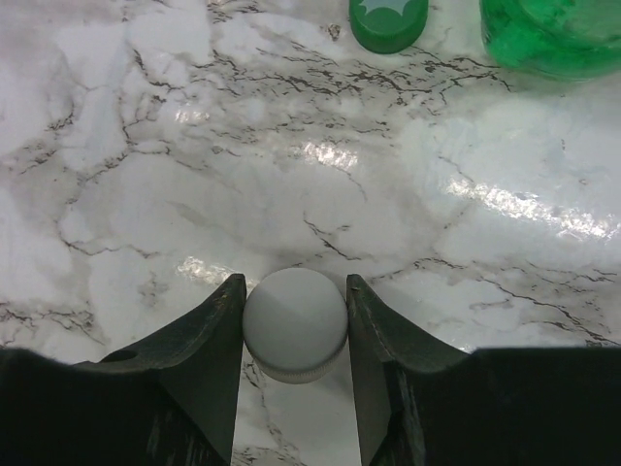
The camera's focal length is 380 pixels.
Checking the spot at (124,16) against the spot at (512,442), the farther from the camera turns out to be the spot at (124,16).
Checking the spot at (523,30) against the spot at (303,427), the farther from the camera turns out to be the spot at (303,427).
Checking the spot at (129,366) against the spot at (425,37), the farther from the camera turns out to be the spot at (425,37).
The distance from the camera to the spot at (513,82) is 5.6 inches.
